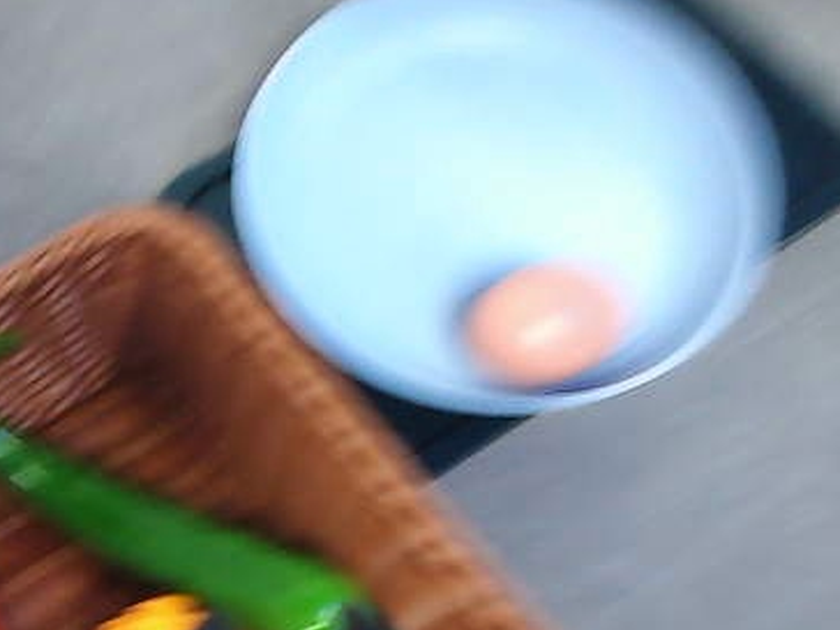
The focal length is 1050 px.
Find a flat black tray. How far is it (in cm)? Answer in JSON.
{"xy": [811, 151], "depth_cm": 45.3}
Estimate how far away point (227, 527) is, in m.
0.355
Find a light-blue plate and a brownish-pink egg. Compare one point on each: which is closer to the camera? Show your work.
Light-blue plate: pixel (499, 125), depth ≈ 45.8 cm
Brownish-pink egg: pixel (543, 324), depth ≈ 37.9 cm
Depths: 37.9 < 45.8
Closer to the camera: brownish-pink egg
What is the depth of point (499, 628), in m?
0.313
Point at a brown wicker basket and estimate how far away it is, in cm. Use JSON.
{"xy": [222, 402], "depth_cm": 37.9}
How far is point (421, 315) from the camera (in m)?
0.419
